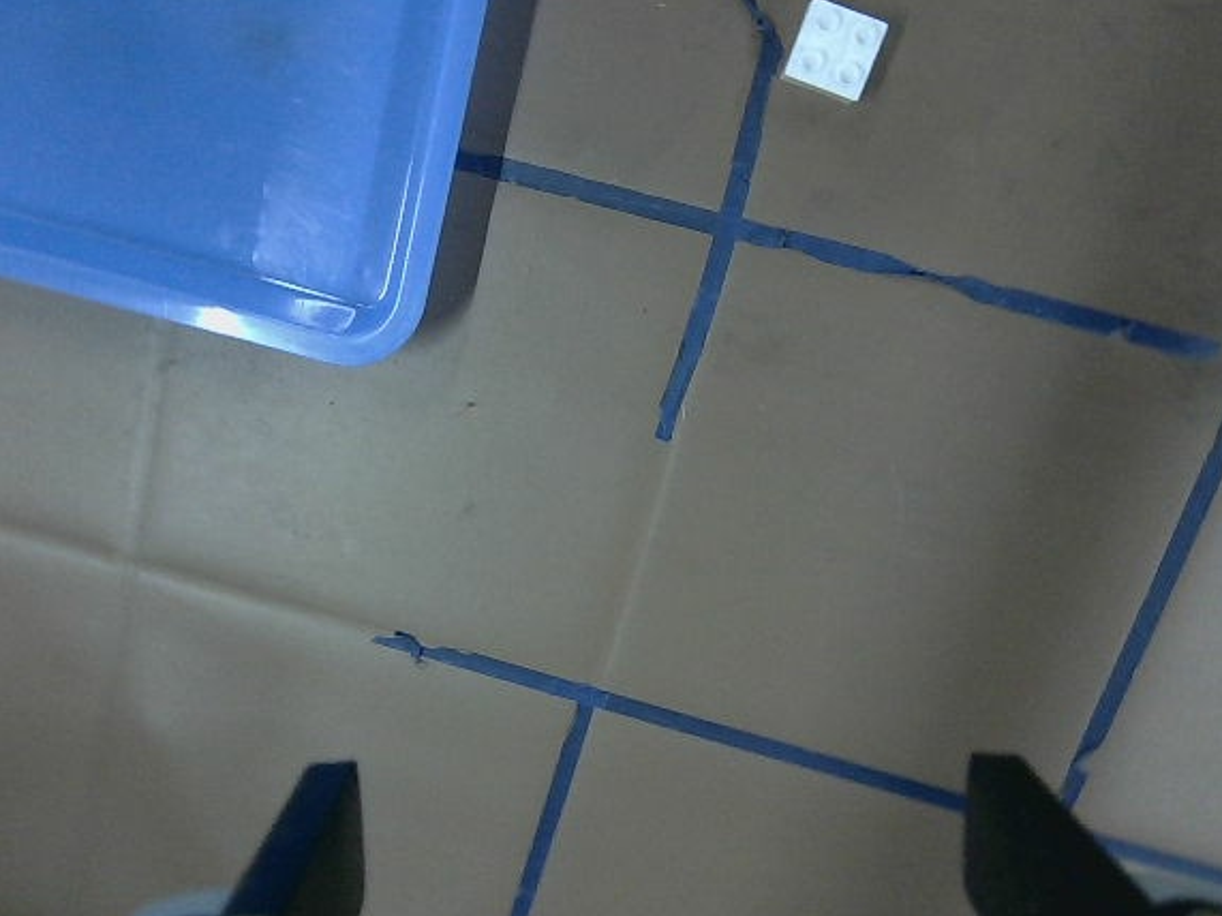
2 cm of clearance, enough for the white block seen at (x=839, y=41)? No
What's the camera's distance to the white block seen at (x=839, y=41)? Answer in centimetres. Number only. 39.9
